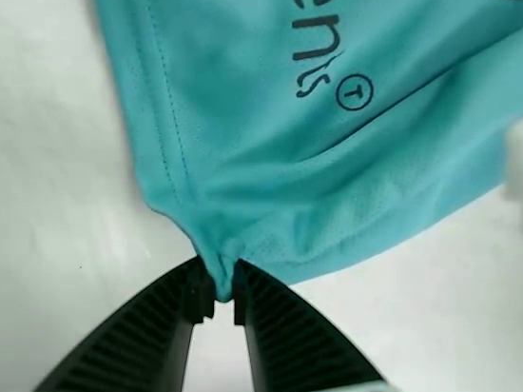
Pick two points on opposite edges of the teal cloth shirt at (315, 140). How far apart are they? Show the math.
Actual size: about 13.0 cm
Endpoints: (130, 140), (502, 140)
Size in pixels = 502 - 130 = 372 px
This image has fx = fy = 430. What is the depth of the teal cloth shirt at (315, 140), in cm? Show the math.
Depth = focal length * actual size / size in pixels = 430 * 13.0 / 372 = 15.0 cm
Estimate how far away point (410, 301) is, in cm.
18.5
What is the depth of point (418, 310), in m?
0.186
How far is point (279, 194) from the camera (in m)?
0.154
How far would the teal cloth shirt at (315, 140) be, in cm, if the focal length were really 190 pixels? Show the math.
Depth = focal length * actual size / size in pixels = 190 * 13.0 / 372 = 6.6 cm
